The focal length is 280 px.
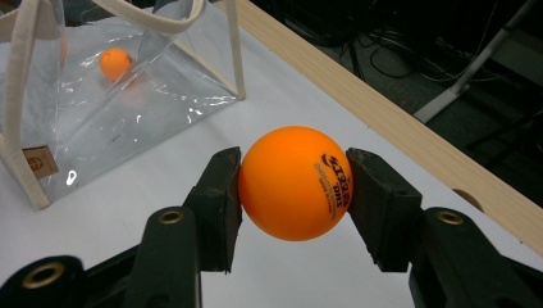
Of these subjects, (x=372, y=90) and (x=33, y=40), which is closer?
(x=33, y=40)

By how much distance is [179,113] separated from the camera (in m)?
0.343

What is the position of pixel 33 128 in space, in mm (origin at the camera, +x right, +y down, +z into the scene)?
(-203, -21, 236)

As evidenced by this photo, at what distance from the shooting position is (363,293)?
24.4 centimetres

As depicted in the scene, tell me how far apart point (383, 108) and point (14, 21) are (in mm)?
421

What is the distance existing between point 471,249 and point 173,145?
11.85 inches

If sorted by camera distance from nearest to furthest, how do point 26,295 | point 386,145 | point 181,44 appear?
point 26,295
point 386,145
point 181,44

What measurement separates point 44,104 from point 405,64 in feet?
5.706

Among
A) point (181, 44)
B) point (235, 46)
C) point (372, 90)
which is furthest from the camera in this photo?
point (372, 90)

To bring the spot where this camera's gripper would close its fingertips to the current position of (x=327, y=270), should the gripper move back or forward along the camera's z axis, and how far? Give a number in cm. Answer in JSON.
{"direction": "forward", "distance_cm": 14.0}

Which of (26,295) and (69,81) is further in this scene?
(69,81)

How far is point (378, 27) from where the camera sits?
1786 millimetres

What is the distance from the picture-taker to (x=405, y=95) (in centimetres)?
143.8

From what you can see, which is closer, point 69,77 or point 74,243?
point 74,243

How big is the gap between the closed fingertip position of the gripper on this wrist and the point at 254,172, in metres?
0.031

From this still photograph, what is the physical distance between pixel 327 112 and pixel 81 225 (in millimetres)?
302

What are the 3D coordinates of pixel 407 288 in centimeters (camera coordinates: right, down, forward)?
(12.4, 12.2, 25.1)

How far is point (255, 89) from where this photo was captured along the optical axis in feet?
1.265

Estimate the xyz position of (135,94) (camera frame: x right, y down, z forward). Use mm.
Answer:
(-173, -75, 354)

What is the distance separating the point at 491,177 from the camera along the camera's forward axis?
0.366m

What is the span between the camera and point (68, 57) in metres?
0.378

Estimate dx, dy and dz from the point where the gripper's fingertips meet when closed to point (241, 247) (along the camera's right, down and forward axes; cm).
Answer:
(-3.6, 8.0, 14.4)

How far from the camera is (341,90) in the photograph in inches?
17.25

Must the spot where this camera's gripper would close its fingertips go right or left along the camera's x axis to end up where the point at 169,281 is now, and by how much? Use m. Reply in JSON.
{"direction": "left", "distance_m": 0.027}

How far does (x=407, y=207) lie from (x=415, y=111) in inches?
58.61

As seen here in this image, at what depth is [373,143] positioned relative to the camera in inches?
13.81

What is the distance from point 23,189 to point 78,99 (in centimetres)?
13.7
